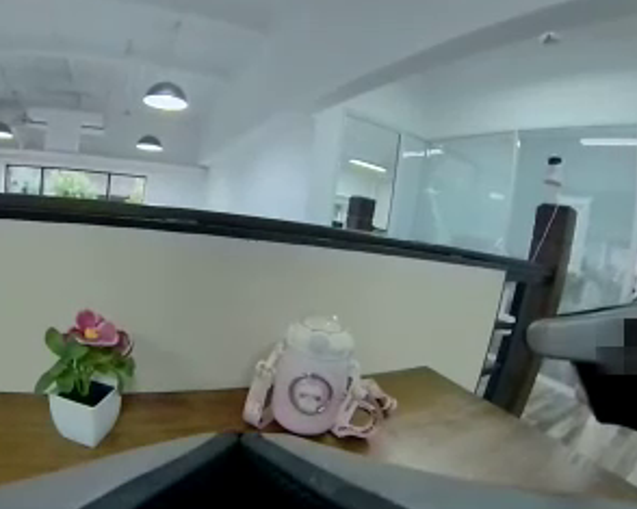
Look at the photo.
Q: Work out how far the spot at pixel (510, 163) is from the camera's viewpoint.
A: 3.4 meters
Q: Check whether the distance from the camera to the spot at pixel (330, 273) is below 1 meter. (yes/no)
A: Yes
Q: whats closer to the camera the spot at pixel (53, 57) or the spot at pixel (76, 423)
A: The spot at pixel (76, 423)
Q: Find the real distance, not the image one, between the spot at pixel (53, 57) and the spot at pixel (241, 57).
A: 2.6 meters
